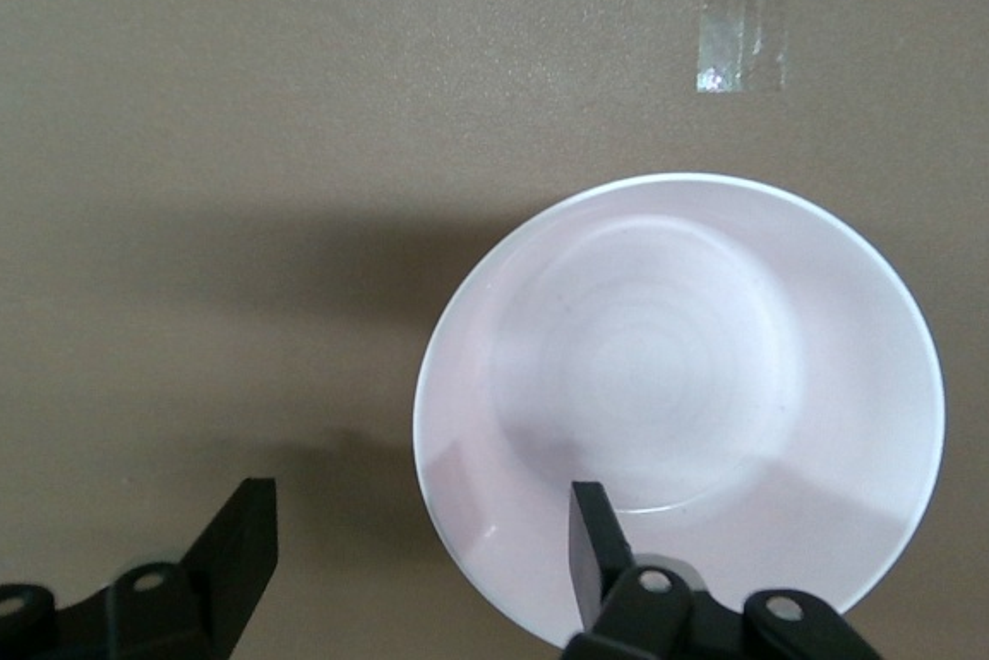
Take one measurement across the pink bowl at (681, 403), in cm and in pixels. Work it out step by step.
Physical span ~ 12.2 cm
Edges: (413, 433), (939, 370)
Span in pixels = sqrt((939 - 413)**2 + (433 - 370)**2) = 530 px
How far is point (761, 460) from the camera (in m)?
0.192
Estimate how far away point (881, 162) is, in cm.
18.4
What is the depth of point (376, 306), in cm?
19.6
